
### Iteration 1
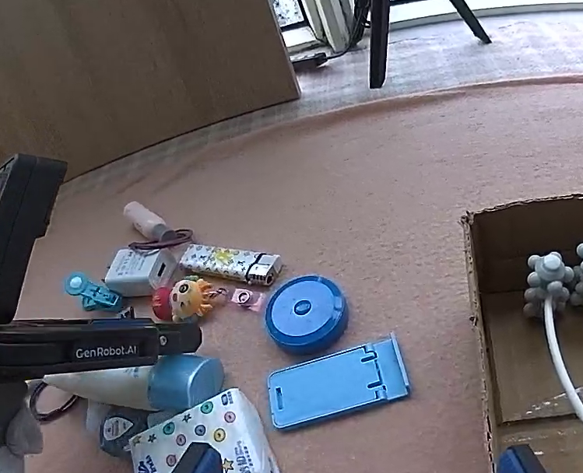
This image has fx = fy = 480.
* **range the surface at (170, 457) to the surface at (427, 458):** 13.1 centimeters
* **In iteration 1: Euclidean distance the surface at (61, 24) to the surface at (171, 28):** 13.0 centimeters
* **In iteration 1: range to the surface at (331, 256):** 31.4 centimeters

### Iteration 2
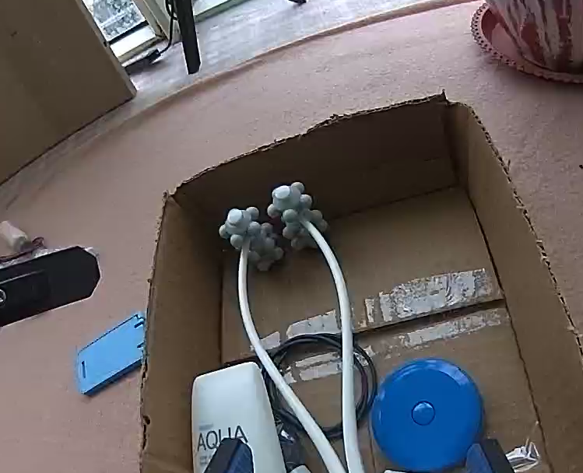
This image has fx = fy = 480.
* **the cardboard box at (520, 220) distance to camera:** 17.6 centimeters
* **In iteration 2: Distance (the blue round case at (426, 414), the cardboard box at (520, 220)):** 9.0 centimeters
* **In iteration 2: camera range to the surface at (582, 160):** 24.8 centimeters
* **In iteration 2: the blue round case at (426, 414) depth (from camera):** 18.5 centimeters
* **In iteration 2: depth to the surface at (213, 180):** 26.2 centimeters
